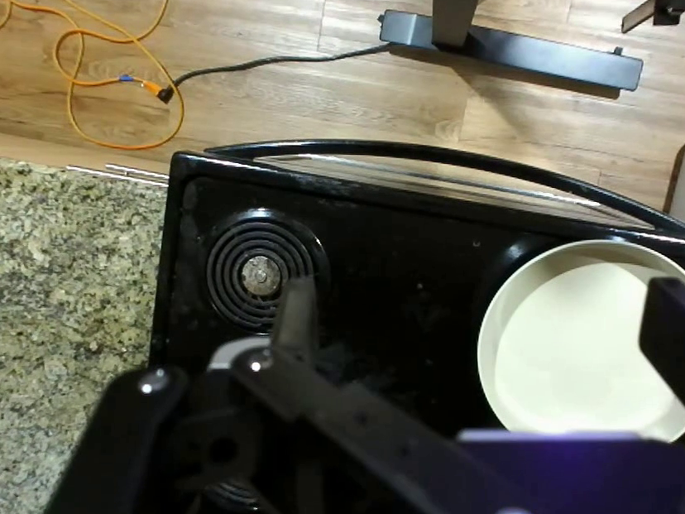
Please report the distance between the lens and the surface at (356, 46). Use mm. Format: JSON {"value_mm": 1614}
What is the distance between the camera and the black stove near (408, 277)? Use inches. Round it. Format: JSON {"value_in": 32}
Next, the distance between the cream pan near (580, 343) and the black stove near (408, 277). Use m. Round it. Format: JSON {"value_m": 0.24}
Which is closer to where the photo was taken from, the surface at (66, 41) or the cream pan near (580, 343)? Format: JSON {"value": "cream pan near (580, 343)"}
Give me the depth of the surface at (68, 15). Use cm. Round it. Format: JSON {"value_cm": 170}
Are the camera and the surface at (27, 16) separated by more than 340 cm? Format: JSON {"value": false}
